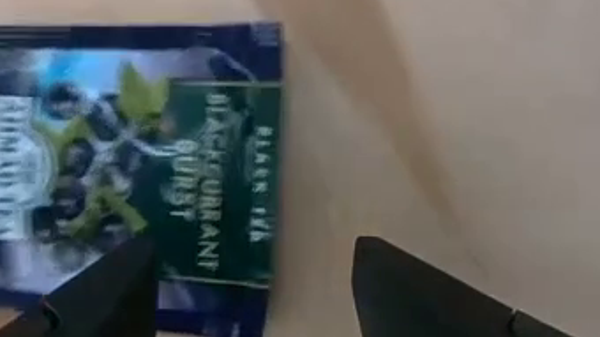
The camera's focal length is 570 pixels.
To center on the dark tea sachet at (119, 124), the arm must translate left.
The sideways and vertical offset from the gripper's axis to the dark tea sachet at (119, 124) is 3.2 cm left and 2.1 cm up.
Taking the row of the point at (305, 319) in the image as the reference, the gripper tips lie above it.
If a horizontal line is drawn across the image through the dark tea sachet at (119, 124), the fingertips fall below it.
